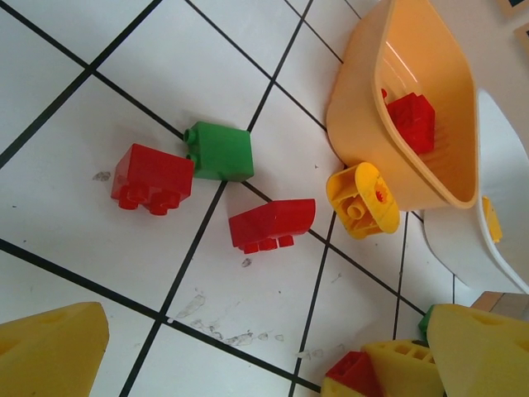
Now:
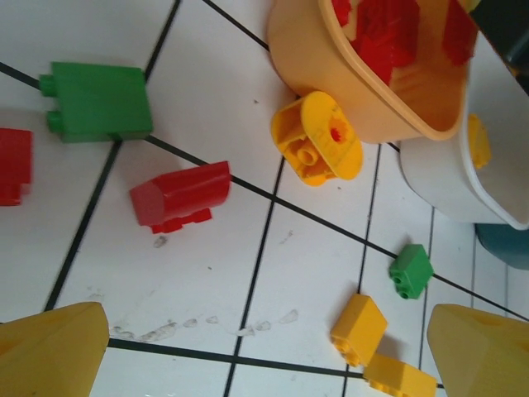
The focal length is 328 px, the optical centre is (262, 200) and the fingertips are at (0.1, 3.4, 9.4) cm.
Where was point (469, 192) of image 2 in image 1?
[488, 259]
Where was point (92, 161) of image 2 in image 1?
[207, 193]
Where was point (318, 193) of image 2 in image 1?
[360, 246]
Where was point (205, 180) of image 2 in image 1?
[298, 210]
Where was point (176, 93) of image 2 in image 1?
[264, 153]
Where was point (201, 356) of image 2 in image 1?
[269, 368]
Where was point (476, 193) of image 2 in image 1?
[494, 260]
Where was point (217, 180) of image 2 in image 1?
[306, 212]
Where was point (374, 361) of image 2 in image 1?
out of view
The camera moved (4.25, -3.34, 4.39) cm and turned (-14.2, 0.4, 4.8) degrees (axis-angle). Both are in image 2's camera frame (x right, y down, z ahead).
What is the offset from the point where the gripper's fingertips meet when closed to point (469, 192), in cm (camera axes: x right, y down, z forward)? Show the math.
Same point in image 1: (488, 259)
Lens distortion: small
Without the rotation = (488, 259) rotated by (14.2, -0.4, -4.8) degrees = (484, 158)
Parallax in y = 158 - 192 = -34 px
Pixels from centre = 158 - 200 = -42 px
Depth = (focal length * move down - pixels from centre * move ahead) / parallax = (328 * (-3.34) - (-42) * 4.39) / (-34) = (-1095.52 - (-184.38)) / (-34) = -911.14 / (-34) = 26.8 cm
Right of the camera ~ 17.1 cm
Down from the camera ~ -0.7 cm
Offset = (right, down, depth) - fingertips = (17.1, -0.7, 26.8) - (0.1, 3.4, 9.4) = (17.0, -4.1, 17.4) cm
Between the fingers? no
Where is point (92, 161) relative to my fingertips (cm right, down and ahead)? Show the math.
Same point in image 1: (207, 193)
Lens distortion: small
Without the rotation = (207, 193) rotated by (14.2, -0.4, -4.8) degrees = (199, 115)
Parallax in x = 199 - 92 = 107 px
Pixels from centre = 199 - 262 = -63 px
Depth = (focal length * move right - pixels from centre * move ahead) / parallax = (328 * 4.25 - (-63) * 4.39) / 107 = (1394 - (-276.57)) / 107 = 1670.57 / 107 = 15.6 cm
Right of the camera = (x - centre x) * depth / focal length = (92 - 262) * 15.6 / 328 = -8.1 cm
Down from the camera = (y - centre y) * depth / focal length = (161 - 200) * 15.6 / 328 = -1.9 cm
Offset = (right, down, depth) - fingertips = (-8.1, -1.9, 15.6) - (0.1, 3.4, 9.4) = (-8.2, -5.3, 6.2) cm
Between the fingers? no
